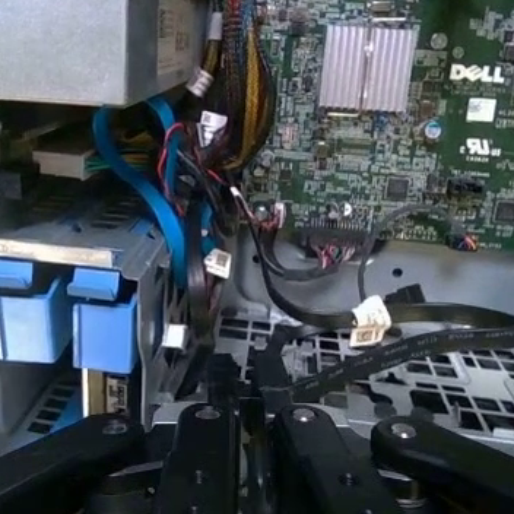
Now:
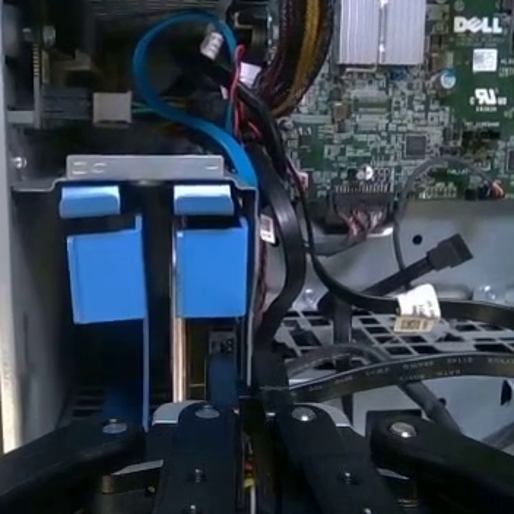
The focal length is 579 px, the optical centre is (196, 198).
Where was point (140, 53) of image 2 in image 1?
[99, 117]
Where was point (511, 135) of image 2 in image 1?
[502, 186]
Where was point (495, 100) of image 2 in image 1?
[488, 150]
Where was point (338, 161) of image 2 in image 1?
[317, 196]
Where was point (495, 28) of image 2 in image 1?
[497, 77]
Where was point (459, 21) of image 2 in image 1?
[456, 68]
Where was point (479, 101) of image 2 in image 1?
[470, 151]
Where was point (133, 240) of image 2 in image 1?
[44, 304]
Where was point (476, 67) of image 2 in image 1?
[471, 117]
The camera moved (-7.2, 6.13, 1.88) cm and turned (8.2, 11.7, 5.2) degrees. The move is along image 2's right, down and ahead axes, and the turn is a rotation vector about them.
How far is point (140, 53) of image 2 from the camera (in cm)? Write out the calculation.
In image 1: (99, 117)
Lens distortion: small
Without the rotation = (99, 117) rotated by (-8.2, -11.7, -5.2) degrees = (-31, 213)
Shift in x = -31 - 140 = -171 px
Pixels from centre = -31 - 196 = -227 px
Depth = (focal length * move right - pixels from centre * move ahead) / shift = (579 * (-7.2) - (-227) * 1.88) / (-171) = (-4168.8 - (-426.76)) / (-171) = -3742.04 / (-171) = 21.9 cm
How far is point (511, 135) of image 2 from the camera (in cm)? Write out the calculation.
In image 1: (502, 186)
Lens distortion: small
Without the rotation = (502, 186) rotated by (-8.2, -11.7, -5.2) degrees = (366, 246)
Shift in x = 366 - 511 = -145 px
Pixels from centre = 366 - 196 = 170 px
Depth = (focal length * move right - pixels from centre * move ahead) / shift = (579 * (-7.2) - 170 * 1.88) / (-145) = (-4168.8 - 319.6) / (-145) = -4488.4 / (-145) = 31.0 cm
